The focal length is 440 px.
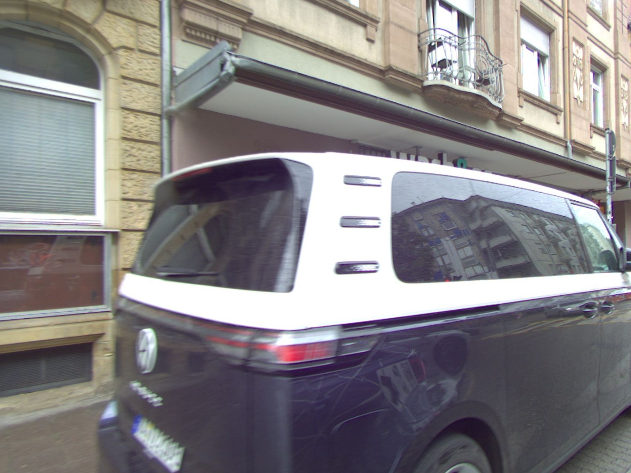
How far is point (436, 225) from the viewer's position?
1855 mm

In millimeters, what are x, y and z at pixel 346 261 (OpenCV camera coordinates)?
(285, 216, 3834)

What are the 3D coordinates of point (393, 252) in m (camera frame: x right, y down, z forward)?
(0.40, 0.08, 2.20)

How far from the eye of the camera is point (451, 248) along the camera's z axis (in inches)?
88.7

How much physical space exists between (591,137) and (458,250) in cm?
1324

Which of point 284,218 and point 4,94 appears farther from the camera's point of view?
point 4,94

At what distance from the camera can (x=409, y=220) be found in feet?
5.83

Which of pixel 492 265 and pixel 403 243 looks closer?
pixel 403 243

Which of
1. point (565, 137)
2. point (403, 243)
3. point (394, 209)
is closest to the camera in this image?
point (394, 209)

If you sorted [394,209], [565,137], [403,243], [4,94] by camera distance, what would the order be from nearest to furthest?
[394,209]
[403,243]
[4,94]
[565,137]

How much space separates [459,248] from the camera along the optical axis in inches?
83.0

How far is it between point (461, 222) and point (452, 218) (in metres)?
0.07

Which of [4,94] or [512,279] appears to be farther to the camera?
[4,94]

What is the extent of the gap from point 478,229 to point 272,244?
111 centimetres

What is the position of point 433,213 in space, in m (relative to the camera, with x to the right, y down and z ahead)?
(0.52, -0.10, 1.88)

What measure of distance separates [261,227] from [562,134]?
11936 millimetres

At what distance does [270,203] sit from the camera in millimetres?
1773

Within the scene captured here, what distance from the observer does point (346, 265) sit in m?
3.77

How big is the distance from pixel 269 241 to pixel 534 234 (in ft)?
7.20

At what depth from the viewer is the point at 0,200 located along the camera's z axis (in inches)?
177

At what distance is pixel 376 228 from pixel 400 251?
1.86ft

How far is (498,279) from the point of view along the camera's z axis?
2999 millimetres

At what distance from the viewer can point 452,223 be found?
6.36ft
